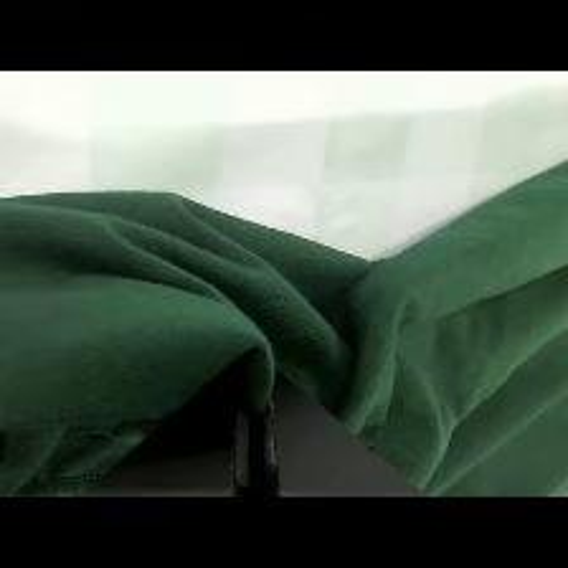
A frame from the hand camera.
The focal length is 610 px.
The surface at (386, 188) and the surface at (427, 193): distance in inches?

0.9 inches

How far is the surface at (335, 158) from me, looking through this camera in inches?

8.1 inches

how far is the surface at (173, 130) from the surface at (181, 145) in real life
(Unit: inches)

0.2 inches

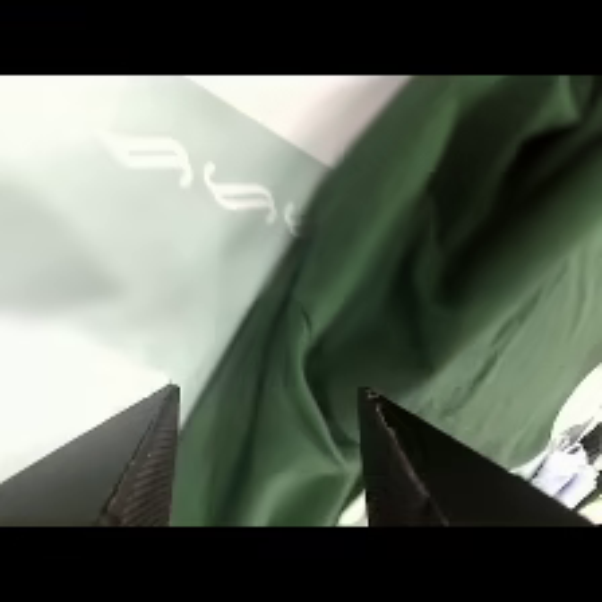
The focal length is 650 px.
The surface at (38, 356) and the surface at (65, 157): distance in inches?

2.0 inches

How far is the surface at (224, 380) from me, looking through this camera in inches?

8.5 inches

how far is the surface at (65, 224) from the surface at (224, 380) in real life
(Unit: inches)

3.5 inches

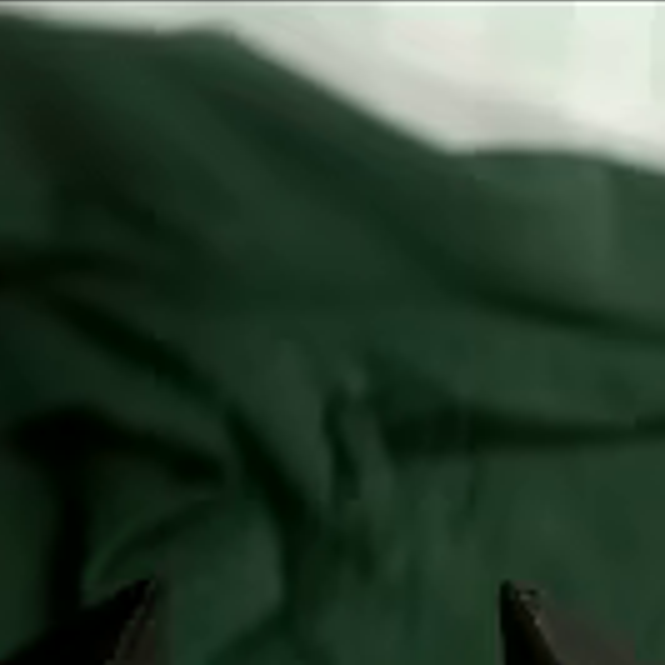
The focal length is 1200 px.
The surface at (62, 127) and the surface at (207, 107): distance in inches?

1.5 inches

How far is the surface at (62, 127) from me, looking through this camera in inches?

10.5 inches

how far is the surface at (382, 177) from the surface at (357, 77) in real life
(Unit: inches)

1.0 inches

